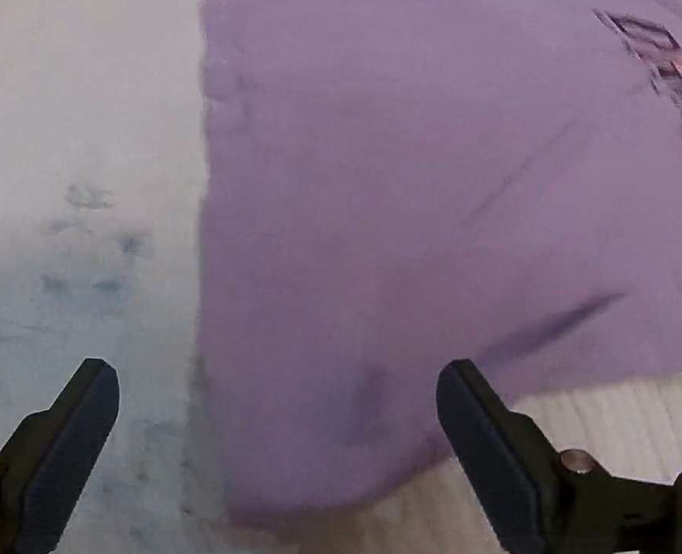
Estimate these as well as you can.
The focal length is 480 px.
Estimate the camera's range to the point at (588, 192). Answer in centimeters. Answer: 20.8
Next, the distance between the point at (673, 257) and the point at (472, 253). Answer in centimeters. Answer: 12.7
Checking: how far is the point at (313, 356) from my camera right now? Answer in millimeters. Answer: 155
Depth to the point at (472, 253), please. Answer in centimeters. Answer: 18.2
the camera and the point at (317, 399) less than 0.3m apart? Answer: yes
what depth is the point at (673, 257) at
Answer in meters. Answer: 0.206
